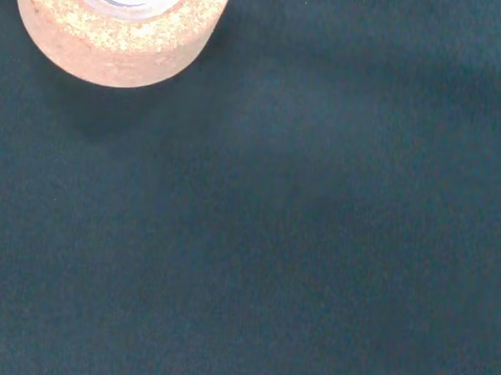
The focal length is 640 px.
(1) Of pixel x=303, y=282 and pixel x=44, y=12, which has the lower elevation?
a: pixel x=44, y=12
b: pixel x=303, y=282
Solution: b
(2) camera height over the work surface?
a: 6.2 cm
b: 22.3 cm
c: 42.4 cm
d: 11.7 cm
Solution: b
